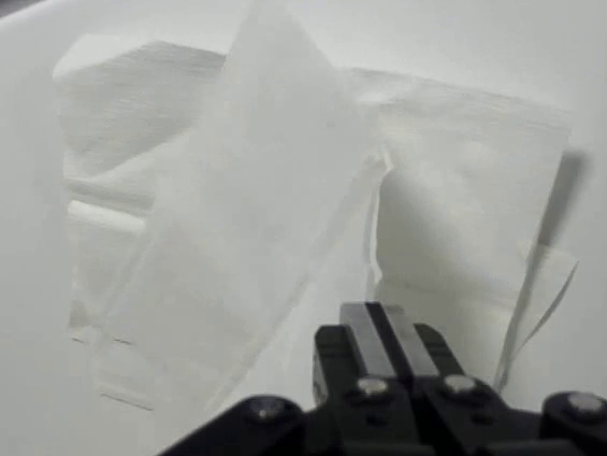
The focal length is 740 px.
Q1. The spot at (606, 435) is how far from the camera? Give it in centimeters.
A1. 11.7 cm

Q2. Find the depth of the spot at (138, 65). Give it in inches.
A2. 11.7 in

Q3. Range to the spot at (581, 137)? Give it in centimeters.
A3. 26.3 cm

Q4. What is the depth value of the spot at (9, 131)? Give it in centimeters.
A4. 34.1 cm

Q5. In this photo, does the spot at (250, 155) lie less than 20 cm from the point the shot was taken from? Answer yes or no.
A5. No

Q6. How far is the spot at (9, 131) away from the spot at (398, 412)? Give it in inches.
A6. 11.0 in

